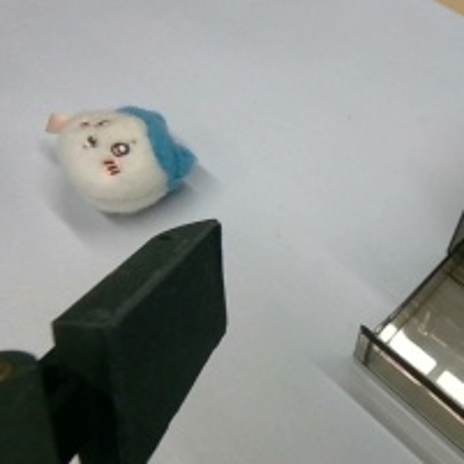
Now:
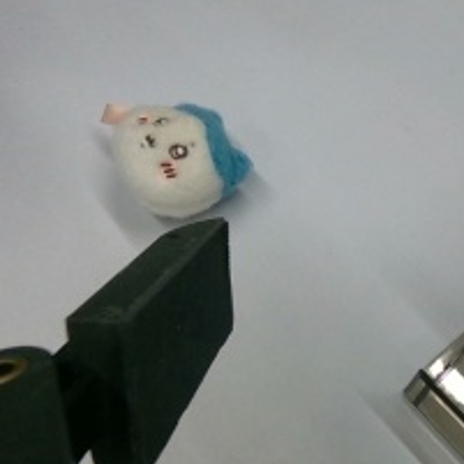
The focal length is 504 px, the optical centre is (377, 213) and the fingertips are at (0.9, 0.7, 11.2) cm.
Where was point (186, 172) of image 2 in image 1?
[128, 168]
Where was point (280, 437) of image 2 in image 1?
[236, 406]
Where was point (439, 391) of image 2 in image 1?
[389, 351]
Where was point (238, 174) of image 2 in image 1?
[182, 167]
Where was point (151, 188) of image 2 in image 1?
[96, 185]
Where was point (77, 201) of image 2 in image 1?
[26, 208]
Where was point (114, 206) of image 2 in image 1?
[63, 208]
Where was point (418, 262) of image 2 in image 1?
[364, 236]
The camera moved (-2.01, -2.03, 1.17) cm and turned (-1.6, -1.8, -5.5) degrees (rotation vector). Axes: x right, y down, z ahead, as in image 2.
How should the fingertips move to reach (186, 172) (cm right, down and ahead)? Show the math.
In image 1: (128, 168)
Lens distortion: small
Without the rotation = (128, 168) rotated by (1.6, 1.8, 5.5) degrees = (153, 132)
Disparity in y = 132 - 172 = -40 px
Pixels from centre = 132 - 213 = -81 px
Depth = (focal length * move down - pixels from centre * move ahead) / disparity = (504 * (-2.03) - (-81) * 1.17) / (-40) = (-1023.12 - (-94.77)) / (-40) = -928.35 / (-40) = 23.2 cm
Right of the camera = (x - centre x) * depth / focal length = (186 - 377) * 23.2 / 504 = -8.8 cm
Down from the camera = (y - centre y) * depth / focal length = (172 - 213) * 23.2 / 504 = -1.9 cm
Offset = (right, down, depth) - fingertips = (-8.8, -1.9, 23.2) - (0.9, 0.7, 11.2) = (-9.7, -2.6, 12.0) cm
Would the fingertips close on that exact spot? no
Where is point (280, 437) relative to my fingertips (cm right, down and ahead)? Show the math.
In image 1: (236, 406)
Lens distortion: small
Without the rotation = (236, 406) rotated by (1.6, 1.8, 5.5) degrees = (237, 375)
Disparity in y = 375 - 437 = -62 px
Pixels from centre = 375 - 213 = 162 px
Depth = (focal length * move down - pixels from centre * move ahead) / disparity = (504 * (-2.03) - 162 * 1.17) / (-62) = (-1023.12 - 189.54) / (-62) = -1212.66 / (-62) = 19.6 cm
Right of the camera = (x - centre x) * depth / focal length = (280 - 377) * 19.6 / 504 = -3.8 cm
Down from the camera = (y - centre y) * depth / focal length = (437 - 213) * 19.6 / 504 = 8.7 cm
Offset = (right, down, depth) - fingertips = (-3.8, 8.7, 19.6) - (0.9, 0.7, 11.2) = (-4.7, 8.0, 8.4) cm
Would the fingertips close on that exact spot? no
